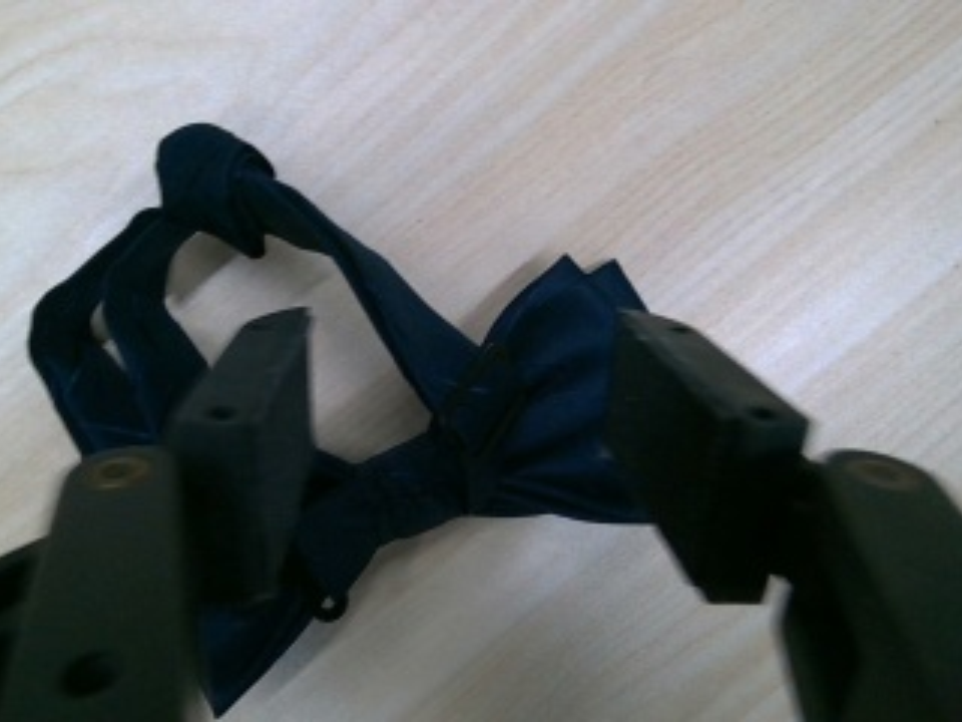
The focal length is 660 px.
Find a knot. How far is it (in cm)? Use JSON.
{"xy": [205, 157], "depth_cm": 10.2}
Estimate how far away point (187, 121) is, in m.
0.135
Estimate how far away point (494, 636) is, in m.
0.135
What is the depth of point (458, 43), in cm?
13.8
